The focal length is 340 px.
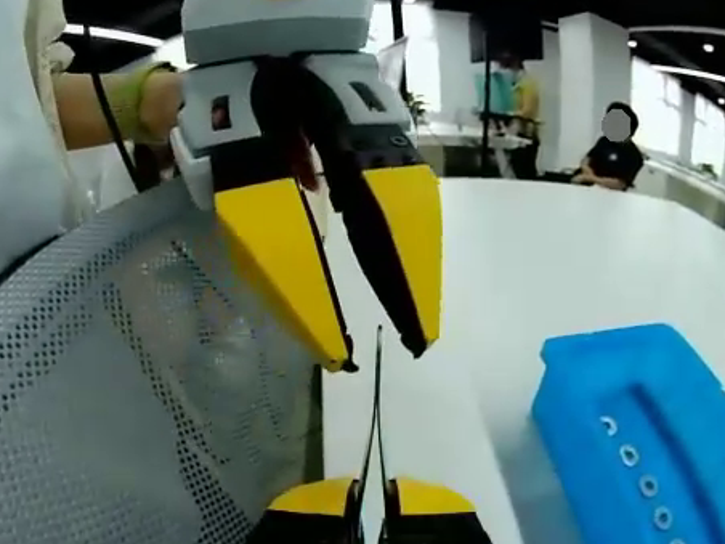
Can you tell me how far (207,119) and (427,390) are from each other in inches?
7.59

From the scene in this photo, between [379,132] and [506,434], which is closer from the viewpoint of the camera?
[379,132]

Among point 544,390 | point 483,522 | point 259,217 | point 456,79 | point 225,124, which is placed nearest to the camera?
point 259,217

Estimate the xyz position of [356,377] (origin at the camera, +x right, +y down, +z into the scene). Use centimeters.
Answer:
(-0.4, 7.1, 22.0)

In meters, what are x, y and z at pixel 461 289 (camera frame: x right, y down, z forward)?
(0.095, 0.016, 0.316)

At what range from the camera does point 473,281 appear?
327 mm

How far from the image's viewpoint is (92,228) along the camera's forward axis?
12.9cm

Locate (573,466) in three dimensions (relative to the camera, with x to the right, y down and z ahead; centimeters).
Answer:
(10.6, 9.4, 12.4)

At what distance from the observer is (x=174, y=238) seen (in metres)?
0.177

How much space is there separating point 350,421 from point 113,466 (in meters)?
0.137

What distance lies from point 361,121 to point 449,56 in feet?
14.796

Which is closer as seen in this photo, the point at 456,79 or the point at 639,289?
the point at 639,289

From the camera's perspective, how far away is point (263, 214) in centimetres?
7.6

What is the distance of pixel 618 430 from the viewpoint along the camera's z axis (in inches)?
5.93

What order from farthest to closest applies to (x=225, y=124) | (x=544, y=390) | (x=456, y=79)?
(x=456, y=79) → (x=544, y=390) → (x=225, y=124)

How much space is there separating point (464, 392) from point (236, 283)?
16.3 cm

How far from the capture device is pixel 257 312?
0.216m

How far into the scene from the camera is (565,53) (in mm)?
2875

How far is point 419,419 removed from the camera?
0.186 m

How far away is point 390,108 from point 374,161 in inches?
1.09

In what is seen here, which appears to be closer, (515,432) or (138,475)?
(138,475)

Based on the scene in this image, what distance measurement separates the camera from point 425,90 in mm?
3762

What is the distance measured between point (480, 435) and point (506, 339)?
9.8 centimetres
